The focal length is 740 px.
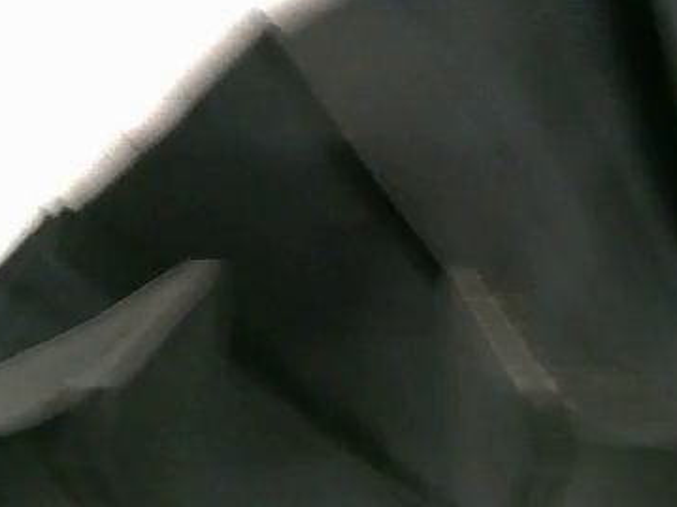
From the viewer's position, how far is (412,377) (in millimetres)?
217

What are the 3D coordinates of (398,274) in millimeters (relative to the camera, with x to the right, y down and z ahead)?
(17, 5, 203)

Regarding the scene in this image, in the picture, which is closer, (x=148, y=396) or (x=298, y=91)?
(x=148, y=396)

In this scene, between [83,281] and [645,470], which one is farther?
[83,281]

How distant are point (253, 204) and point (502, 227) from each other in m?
0.07

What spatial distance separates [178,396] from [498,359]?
0.192 feet

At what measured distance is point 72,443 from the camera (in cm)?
8.7

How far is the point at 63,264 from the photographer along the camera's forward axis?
0.607 feet

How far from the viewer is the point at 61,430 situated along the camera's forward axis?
0.08m

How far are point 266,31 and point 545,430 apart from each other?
11.6 centimetres

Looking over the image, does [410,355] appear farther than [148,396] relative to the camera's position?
Yes

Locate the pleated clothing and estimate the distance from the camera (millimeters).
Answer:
(617, 114), 188 millimeters

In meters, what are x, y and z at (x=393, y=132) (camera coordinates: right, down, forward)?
(0.014, -0.030, 0.183)

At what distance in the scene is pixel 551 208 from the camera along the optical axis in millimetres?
200

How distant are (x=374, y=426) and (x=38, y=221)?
0.11 meters

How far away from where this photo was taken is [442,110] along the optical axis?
0.18 m

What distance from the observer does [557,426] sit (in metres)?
0.08

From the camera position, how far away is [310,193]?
187 millimetres
